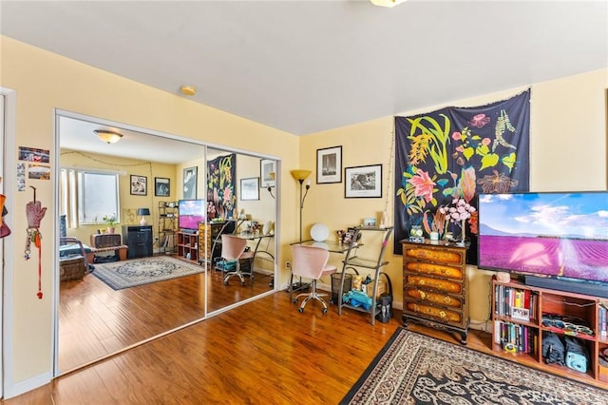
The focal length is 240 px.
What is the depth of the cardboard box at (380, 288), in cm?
324.8
